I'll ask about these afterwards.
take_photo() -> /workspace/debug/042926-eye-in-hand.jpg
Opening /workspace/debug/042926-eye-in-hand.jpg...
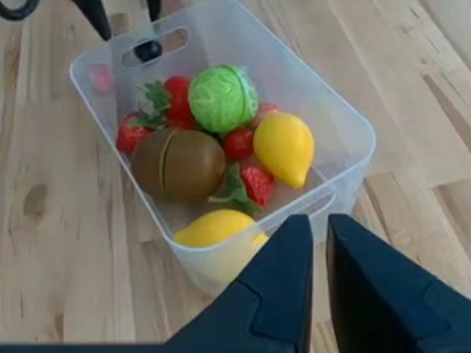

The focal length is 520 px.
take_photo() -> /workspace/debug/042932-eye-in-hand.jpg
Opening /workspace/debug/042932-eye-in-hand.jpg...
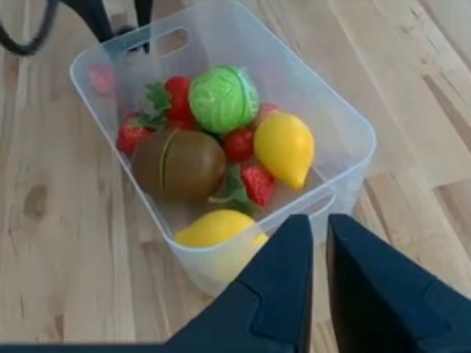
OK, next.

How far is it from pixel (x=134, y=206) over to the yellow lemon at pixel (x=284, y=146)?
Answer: 13.3 centimetres
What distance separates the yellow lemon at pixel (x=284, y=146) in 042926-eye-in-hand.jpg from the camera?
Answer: 32.6 centimetres
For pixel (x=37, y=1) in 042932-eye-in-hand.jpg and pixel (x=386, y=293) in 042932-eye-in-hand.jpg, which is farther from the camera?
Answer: Pixel (x=37, y=1) in 042932-eye-in-hand.jpg
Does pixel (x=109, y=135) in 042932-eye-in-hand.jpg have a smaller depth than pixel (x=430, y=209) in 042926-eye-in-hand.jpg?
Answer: No
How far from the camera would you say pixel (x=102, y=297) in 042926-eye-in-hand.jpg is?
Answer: 35.4 centimetres
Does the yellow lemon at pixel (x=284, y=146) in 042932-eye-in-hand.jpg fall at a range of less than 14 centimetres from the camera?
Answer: No
